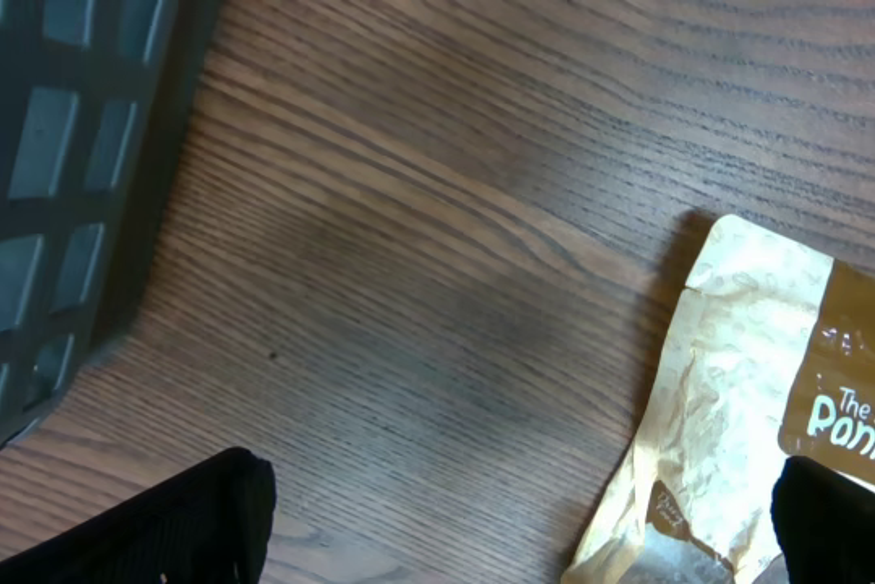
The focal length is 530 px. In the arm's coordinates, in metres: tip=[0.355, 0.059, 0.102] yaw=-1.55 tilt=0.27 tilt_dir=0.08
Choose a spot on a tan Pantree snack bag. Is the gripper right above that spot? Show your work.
Tan Pantree snack bag: at (819, 367)
Spot straight below the gripper: (520, 327)
Gap right in the image ≈ 0.099 m
Gap up in the image ≈ -0.003 m
Image right, in the arm's axes = (cos(yaw), sin(yaw)) = (cos(-1.55), sin(-1.55)) = (0.021, -1.000)
Image up, in the arm's axes = (-sin(yaw), cos(yaw)) = (1.000, 0.021)
Move = gap right * image right + gap up * image up = 0.099 * (0.021, -1.000) + (-0.003) * (1.000, 0.021) = (-0.001, -0.099) m
Goal = tip + move = (0.355, 0.059) + (-0.001, -0.099) = (0.354, -0.040) m
Distance to move = sqrt((-0.001)^2 + (-0.099)^2) = 0.099 m
Lined up (within 0.02 m)? 0.099 >= 0.02, so no
